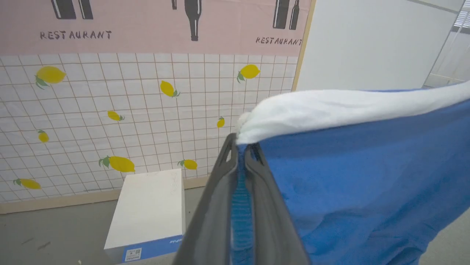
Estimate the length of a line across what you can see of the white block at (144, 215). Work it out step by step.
True size ≈ 22.5 cm
Edge pixels: (112, 220), (184, 211)
Apparent size = √((184 − 112)² + (220 − 211)²) = 73 px
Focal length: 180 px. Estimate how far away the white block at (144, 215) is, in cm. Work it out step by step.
Distance = focal length × true size / apparent size = 180 × 22.5 / 73 = 55.5 cm
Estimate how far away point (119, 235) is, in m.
0.516
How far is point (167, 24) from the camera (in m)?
0.487
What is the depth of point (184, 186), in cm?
82.1
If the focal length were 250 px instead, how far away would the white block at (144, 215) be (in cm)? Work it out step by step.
Distance = focal length × true size / apparent size = 250 × 22.5 / 73 = 77.1 cm
